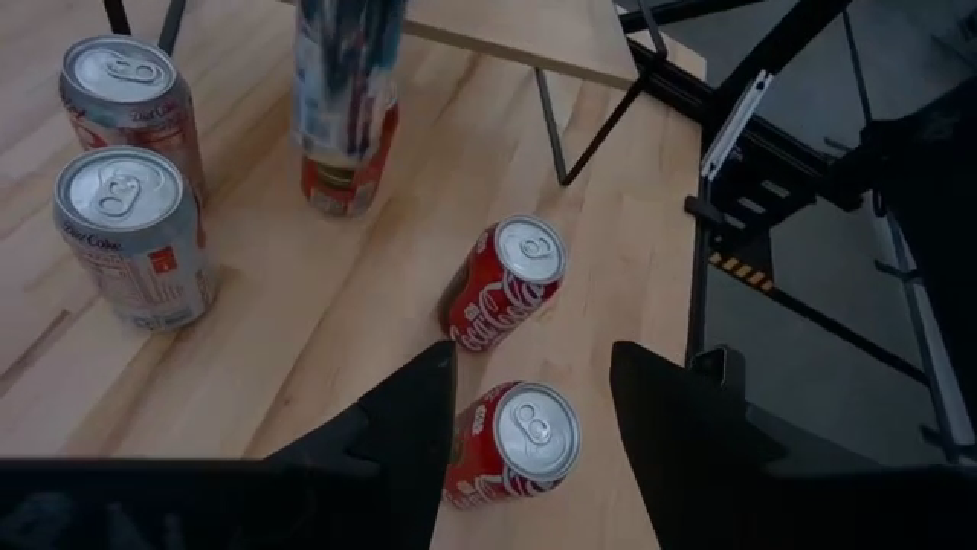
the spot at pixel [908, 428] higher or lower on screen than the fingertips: lower
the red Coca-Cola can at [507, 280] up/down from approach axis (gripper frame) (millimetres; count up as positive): -55
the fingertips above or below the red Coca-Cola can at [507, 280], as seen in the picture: below
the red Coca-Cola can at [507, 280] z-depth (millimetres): 323
